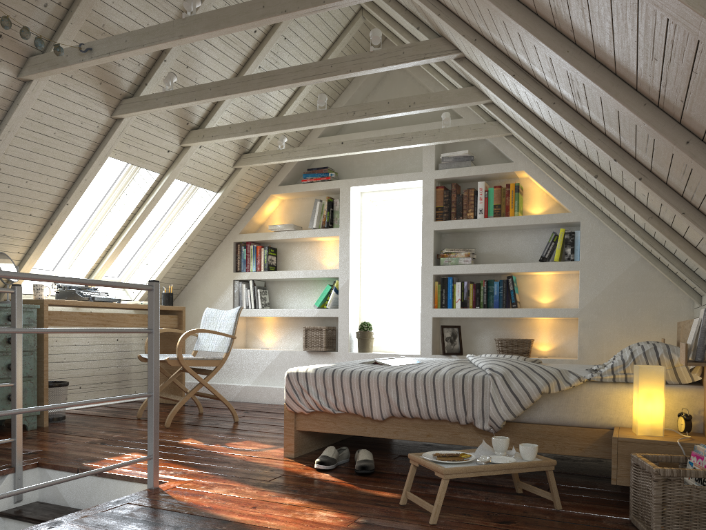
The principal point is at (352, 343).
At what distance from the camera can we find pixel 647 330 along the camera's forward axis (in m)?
3.97

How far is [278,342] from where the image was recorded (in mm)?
5382

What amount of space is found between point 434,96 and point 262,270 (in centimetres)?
236

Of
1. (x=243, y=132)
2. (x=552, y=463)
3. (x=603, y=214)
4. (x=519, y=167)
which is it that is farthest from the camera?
(x=519, y=167)

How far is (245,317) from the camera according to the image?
552 cm

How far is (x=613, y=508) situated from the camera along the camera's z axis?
221 centimetres

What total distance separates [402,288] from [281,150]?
1.47 meters

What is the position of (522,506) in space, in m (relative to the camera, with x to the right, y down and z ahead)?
(0.62, 0.60, 2.23)

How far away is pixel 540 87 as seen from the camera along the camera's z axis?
2.03 m

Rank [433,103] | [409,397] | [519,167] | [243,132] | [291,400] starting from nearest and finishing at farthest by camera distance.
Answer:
[409,397], [291,400], [433,103], [243,132], [519,167]

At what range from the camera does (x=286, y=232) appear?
5.10 m

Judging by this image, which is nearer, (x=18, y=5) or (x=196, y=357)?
(x=18, y=5)

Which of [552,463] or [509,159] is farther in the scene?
[509,159]

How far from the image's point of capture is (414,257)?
5009 mm

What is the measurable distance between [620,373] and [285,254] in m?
3.47

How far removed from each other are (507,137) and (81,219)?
3.04 meters

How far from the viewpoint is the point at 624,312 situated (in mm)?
4024

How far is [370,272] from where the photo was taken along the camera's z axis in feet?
16.7

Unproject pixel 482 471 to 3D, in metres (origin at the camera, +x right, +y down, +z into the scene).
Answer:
(0.44, 0.43, 2.05)

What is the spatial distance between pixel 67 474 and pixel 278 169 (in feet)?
10.4

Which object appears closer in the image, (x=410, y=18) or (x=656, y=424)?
(x=656, y=424)

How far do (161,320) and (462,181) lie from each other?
8.46 feet

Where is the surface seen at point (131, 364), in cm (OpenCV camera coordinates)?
(-190, 17, 519)
